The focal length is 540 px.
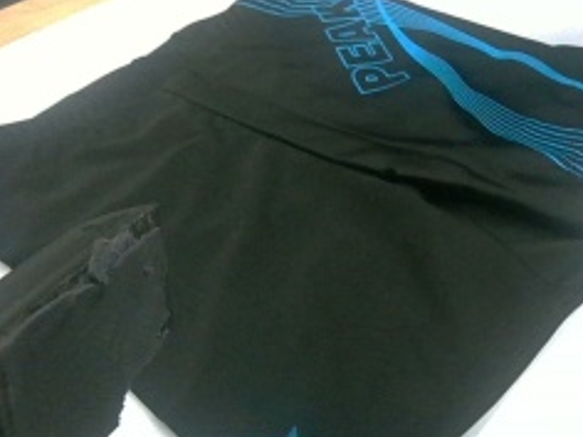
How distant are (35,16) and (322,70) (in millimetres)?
296

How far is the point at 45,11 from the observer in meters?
0.53

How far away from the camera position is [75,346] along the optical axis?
2.80 inches

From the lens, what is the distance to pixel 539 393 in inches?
8.90

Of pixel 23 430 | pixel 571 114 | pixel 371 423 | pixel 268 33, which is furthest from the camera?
pixel 268 33

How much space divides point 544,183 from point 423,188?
6.9 centimetres

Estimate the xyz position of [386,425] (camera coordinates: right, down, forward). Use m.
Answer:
(0.039, 0.086, 0.219)

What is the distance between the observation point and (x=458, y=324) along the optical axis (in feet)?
0.81

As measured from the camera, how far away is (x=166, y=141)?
1.147 ft

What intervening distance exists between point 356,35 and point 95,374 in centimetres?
39.9

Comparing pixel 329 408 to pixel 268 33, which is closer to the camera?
pixel 329 408

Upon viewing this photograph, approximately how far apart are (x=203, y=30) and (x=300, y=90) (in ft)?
0.37

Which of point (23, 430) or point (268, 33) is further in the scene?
point (268, 33)

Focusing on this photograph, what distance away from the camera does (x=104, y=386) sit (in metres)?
0.08

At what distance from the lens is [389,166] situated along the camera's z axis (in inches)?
12.07

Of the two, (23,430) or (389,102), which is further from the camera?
(389,102)

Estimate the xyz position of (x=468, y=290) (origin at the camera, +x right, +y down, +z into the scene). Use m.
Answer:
(0.089, 0.036, 0.260)

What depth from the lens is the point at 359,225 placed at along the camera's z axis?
291 millimetres

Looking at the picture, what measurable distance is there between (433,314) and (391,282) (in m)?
0.03

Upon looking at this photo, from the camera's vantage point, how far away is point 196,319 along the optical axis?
10.38 inches

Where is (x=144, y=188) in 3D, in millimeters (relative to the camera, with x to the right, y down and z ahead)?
(-82, -17, 325)

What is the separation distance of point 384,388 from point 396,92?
8.62 inches

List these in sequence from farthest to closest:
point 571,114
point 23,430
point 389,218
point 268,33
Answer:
point 268,33 → point 571,114 → point 389,218 → point 23,430
